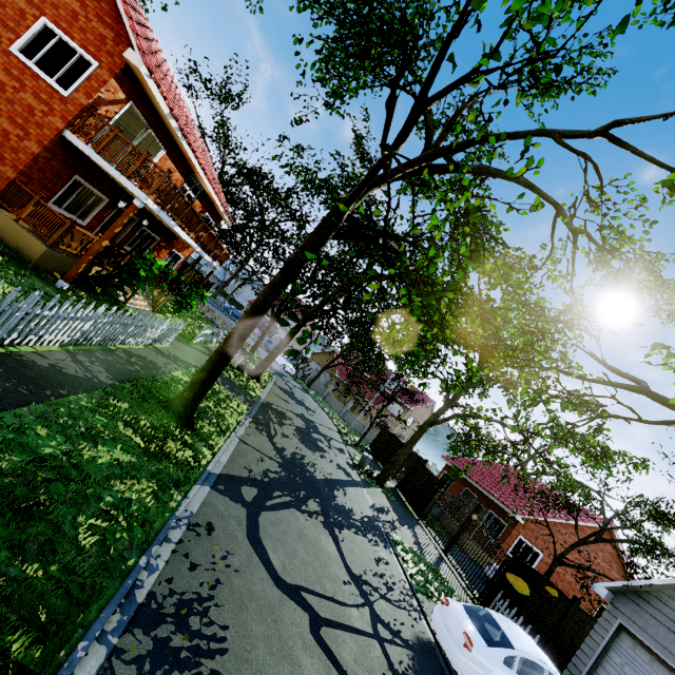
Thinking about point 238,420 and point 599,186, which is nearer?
point 599,186

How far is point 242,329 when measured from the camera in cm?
883

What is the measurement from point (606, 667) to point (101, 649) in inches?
567

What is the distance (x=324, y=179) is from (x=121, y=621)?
12872mm

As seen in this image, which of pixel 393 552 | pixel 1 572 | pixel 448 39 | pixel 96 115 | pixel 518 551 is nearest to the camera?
pixel 1 572

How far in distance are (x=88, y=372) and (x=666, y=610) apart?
1698cm

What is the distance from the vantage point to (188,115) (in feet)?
56.8

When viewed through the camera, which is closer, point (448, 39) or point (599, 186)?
point (448, 39)

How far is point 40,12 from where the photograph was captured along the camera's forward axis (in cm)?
991

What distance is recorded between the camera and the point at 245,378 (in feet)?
62.3

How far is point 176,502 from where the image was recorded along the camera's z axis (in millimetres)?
5922

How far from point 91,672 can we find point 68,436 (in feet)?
10.8

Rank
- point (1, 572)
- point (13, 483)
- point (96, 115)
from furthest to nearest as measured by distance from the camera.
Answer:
1. point (96, 115)
2. point (13, 483)
3. point (1, 572)

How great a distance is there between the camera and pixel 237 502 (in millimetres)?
7328

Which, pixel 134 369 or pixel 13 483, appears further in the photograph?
pixel 134 369

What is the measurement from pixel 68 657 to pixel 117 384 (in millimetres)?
5686

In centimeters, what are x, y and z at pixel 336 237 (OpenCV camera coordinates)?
(-1, -275, 933)

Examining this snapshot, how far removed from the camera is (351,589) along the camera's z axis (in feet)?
24.9

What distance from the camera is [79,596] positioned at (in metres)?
3.51

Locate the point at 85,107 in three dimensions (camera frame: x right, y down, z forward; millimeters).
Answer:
(-7506, -6876, 10070)

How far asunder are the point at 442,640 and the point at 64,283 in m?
13.7

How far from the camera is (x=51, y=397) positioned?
18.8 feet

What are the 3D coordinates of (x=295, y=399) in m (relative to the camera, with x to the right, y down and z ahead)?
(-3.29, 4.88, 26.67)
